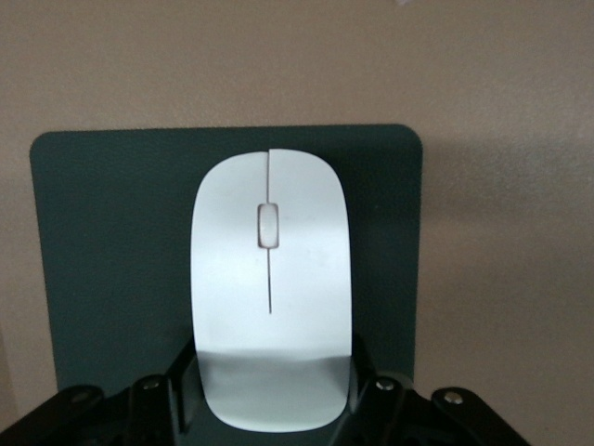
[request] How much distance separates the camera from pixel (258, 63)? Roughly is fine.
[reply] 6 inches or so.
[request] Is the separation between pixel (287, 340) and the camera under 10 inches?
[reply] yes
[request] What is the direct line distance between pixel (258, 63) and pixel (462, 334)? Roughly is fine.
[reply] approx 6 inches
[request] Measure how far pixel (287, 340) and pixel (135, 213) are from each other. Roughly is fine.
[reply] Just about 3 inches.
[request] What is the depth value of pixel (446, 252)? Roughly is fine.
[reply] It's 6 inches away.
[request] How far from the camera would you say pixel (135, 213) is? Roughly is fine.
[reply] It's about 6 inches away.
